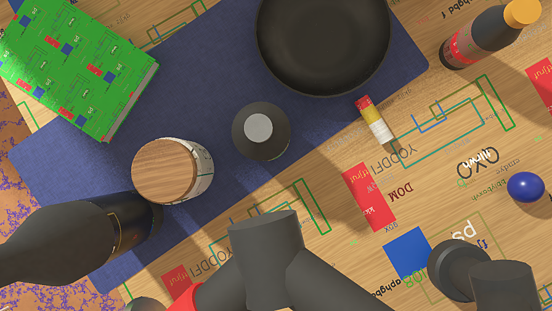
1. I'm checking: the bowl at pixel [323, 43] further than 0.88 m from the camera?
No.
2. Tell me if the jar at pixel [172, 170] is nearer to the camera than 0.19 m.
No.
3. Say whether the point at [230, 159] sits closer to the lens than the bottle at pixel [261, 131] does.
No.
